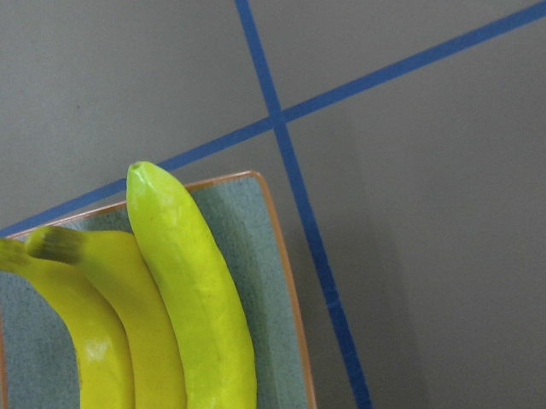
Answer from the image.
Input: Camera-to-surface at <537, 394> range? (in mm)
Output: About 235 millimetres from the camera.
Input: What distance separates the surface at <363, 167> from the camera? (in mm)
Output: About 277 millimetres.
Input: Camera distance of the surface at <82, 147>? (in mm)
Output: It's roughly 347 millimetres from the lens.
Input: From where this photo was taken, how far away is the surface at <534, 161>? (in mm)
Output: Around 248 millimetres.
